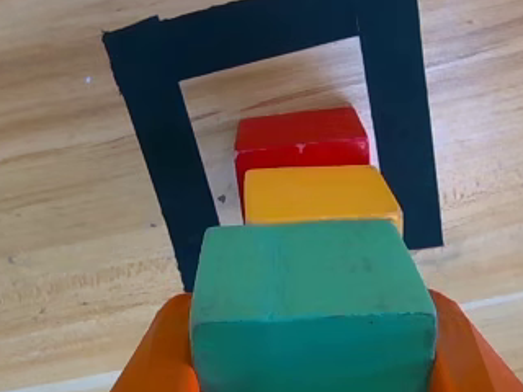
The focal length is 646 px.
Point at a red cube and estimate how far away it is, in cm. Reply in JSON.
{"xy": [300, 136], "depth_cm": 19.5}
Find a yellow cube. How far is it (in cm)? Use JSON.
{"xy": [319, 193], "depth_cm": 16.2}
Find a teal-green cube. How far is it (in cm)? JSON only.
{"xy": [311, 330], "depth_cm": 11.1}
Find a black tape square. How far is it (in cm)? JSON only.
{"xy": [389, 77], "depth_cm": 21.8}
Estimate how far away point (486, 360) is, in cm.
11.2
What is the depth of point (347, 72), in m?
0.218
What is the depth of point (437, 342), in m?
0.119
